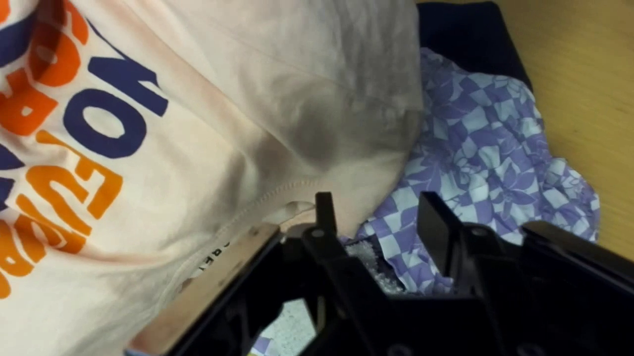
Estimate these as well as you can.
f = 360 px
Prompt: Tell me by how much the purple-and-white checked cloth seen at (480, 163) is farther from the camera than the surface at (351, 313). (Unit: cm)
Response: 15.9 centimetres

Prompt: Tell me by how much the surface at (542, 142) is farther from the camera than the surface at (403, 187). (Unit: cm)
Response: 3.8 centimetres

Prompt: Tell me by how much the surface at (507, 208) is farther from the camera than the surface at (20, 72). (Unit: cm)
Response: 6.1 centimetres

